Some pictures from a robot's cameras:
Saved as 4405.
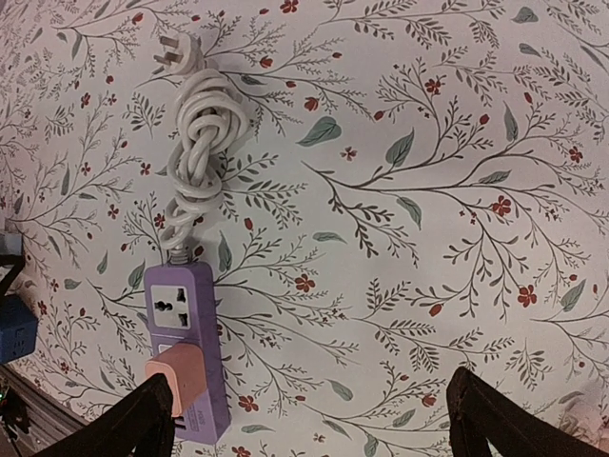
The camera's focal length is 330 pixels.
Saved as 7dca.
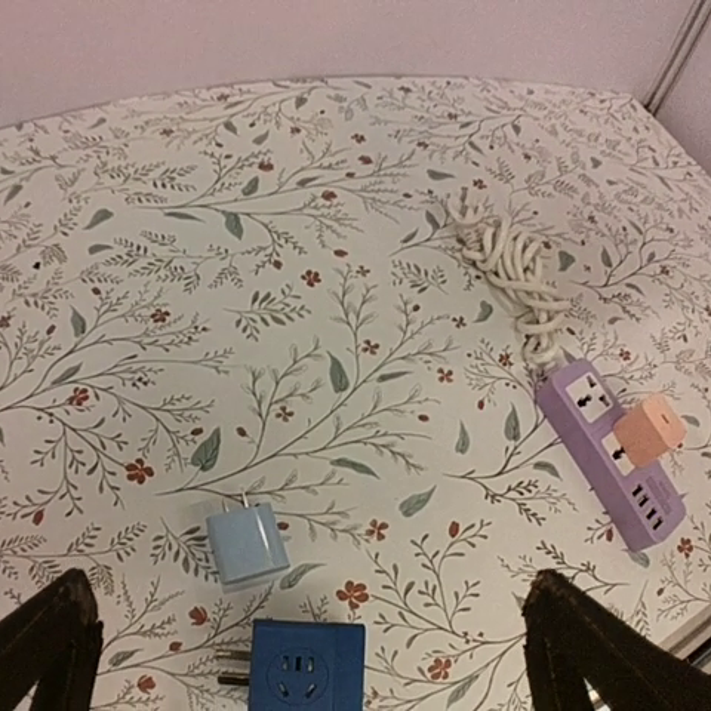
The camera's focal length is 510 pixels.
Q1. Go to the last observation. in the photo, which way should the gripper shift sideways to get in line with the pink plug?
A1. right

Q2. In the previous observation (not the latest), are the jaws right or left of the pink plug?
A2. right

